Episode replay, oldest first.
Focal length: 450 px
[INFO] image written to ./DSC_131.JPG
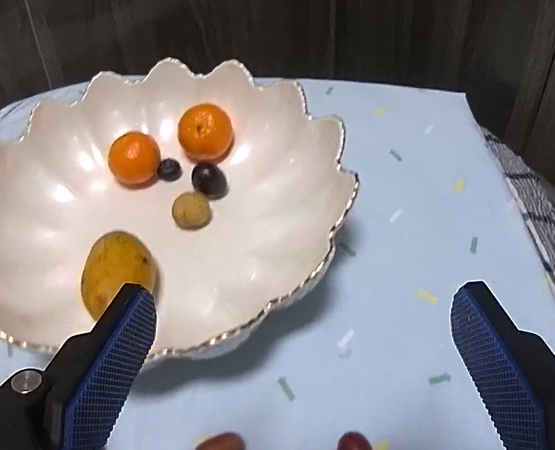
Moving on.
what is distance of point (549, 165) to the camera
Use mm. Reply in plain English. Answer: Point (549, 165) lies at roughly 403 mm from the camera.
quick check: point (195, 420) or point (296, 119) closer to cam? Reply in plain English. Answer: Comparing how far point (195, 420) and point (296, 119) are from the camera, the nearer is point (195, 420).
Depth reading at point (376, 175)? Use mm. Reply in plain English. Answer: The camera depth at point (376, 175) is 373 mm.
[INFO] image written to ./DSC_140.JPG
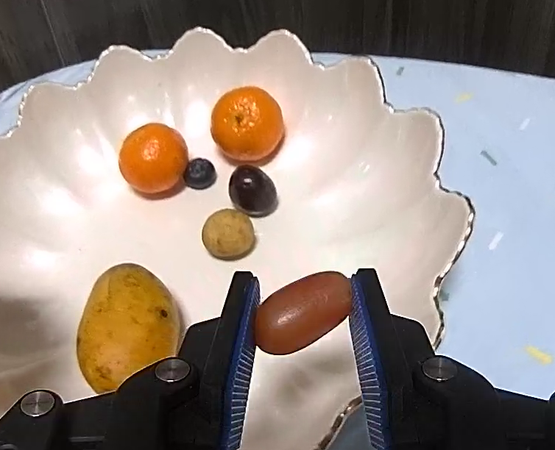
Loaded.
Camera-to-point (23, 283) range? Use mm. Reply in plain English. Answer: The camera depth at point (23, 283) is 238 mm.
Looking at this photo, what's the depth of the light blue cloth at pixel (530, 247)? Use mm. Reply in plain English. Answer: From where the picture was taken, the light blue cloth at pixel (530, 247) is about 238 mm away.
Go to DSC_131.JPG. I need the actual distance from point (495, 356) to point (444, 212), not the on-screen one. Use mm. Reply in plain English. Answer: The segment joining point (495, 356) and point (444, 212) has a length of 267 mm.
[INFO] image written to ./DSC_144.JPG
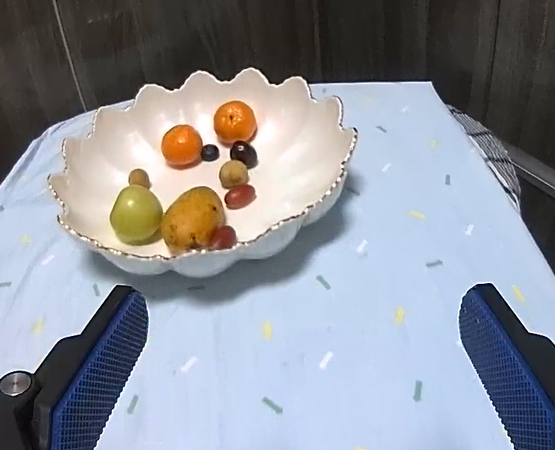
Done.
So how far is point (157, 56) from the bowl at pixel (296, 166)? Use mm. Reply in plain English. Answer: The bowl at pixel (296, 166) lies at a distance from point (157, 56) of about 360 mm.
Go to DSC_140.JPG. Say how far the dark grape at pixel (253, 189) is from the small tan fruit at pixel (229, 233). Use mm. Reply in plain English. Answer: Measured point to point, the dark grape at pixel (253, 189) and the small tan fruit at pixel (229, 233) are 32 mm apart.
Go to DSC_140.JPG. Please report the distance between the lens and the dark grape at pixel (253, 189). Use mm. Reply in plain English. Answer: The depth of the dark grape at pixel (253, 189) is 254 mm.
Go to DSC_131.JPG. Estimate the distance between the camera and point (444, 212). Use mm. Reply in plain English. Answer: Looking through the camera, point (444, 212) is about 337 mm away.
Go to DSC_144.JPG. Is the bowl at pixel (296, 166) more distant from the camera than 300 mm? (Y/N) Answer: Y
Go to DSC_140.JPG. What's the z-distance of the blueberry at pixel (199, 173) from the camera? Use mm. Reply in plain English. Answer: The blueberry at pixel (199, 173) appears at a camera distance of 281 mm.
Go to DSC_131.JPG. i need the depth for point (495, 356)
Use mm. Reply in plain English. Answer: The camera depth at point (495, 356) is 87 mm.
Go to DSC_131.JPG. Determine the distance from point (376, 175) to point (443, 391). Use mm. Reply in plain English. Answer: distance from point (376, 175) to point (443, 391) is roughly 193 mm
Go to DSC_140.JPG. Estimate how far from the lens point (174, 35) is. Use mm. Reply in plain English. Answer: The range from the camera to point (174, 35) is 492 mm.
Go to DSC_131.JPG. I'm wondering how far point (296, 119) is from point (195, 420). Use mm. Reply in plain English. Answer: Point (195, 420) and point (296, 119) are 231 mm apart.
